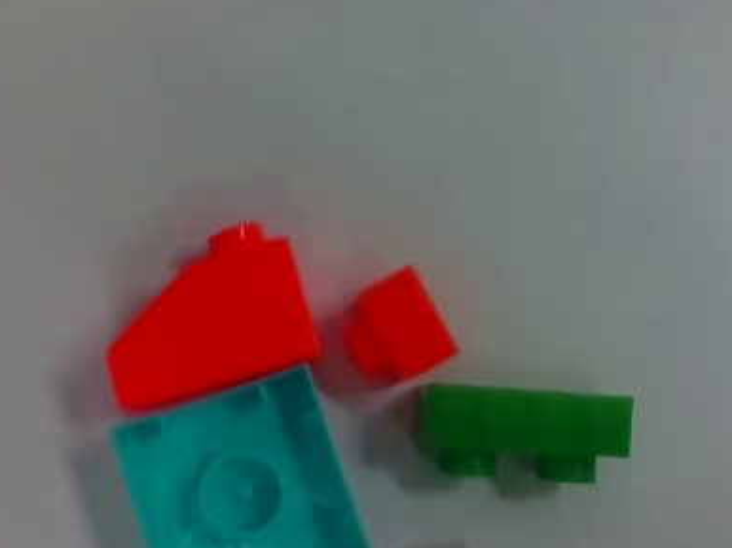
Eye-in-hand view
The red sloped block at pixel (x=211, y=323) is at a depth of 0.176 m.
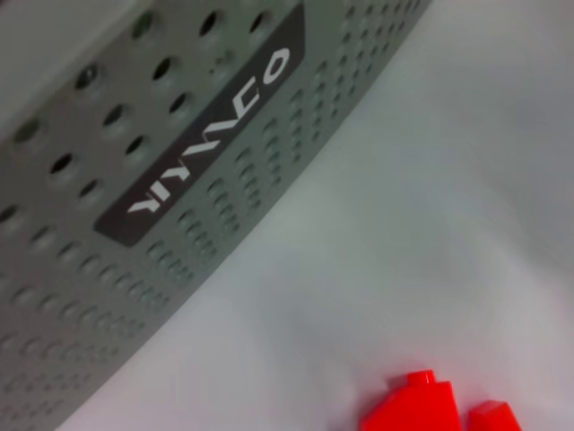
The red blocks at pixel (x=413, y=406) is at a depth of 0.183 m.
